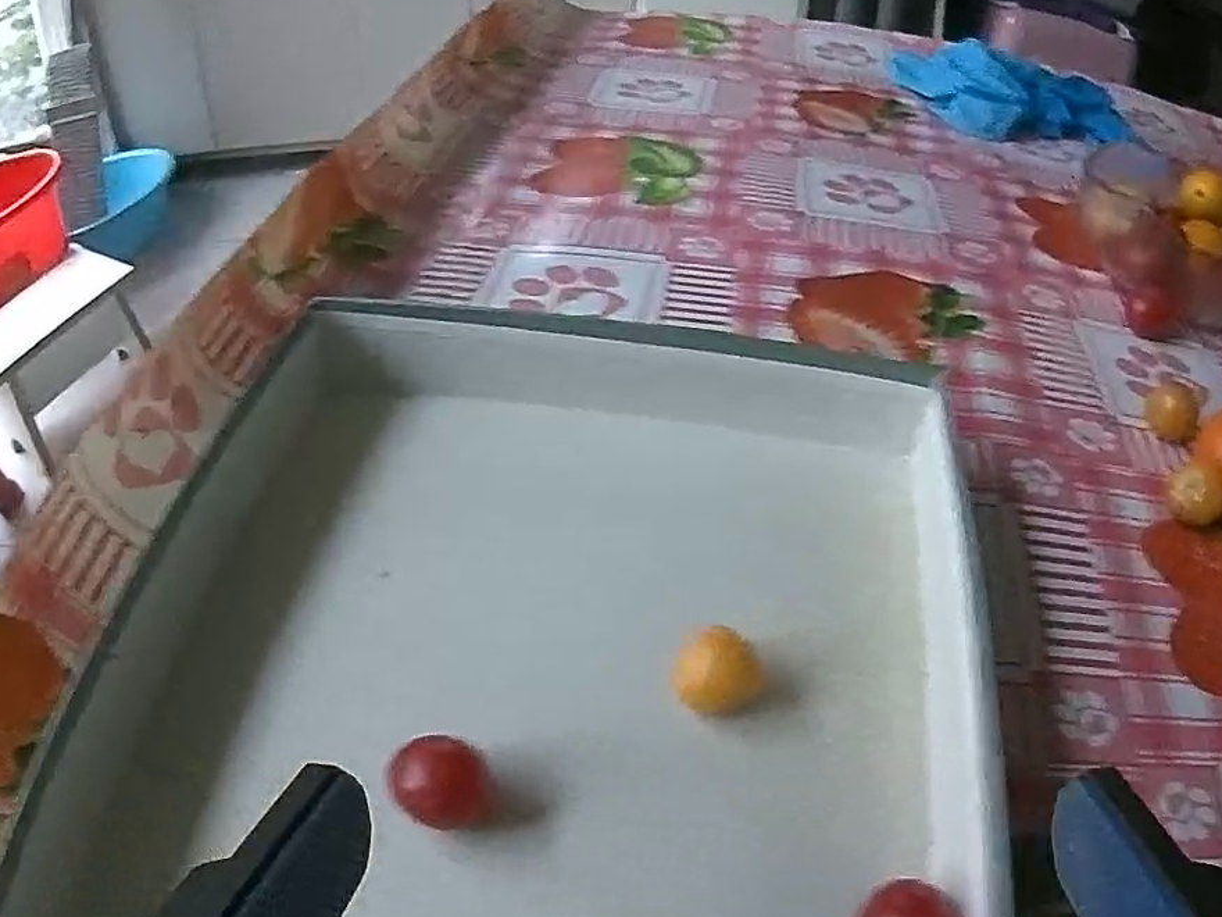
**Question:** Could you tell me the width of the small orange fruit at pixel (717, 671)? Give it in millimeters. Leave out the unit.
**Answer:** 22

**Question:** What depth does the camera see the white tray at pixel (564, 467) at? Give it in millimeters. Leave out the unit.
**Answer:** 263

**Question:** How far off is the small orange fruit at pixel (717, 671) from whoever took this picture? Give it in millimeters. Leave out the unit.
**Answer:** 200

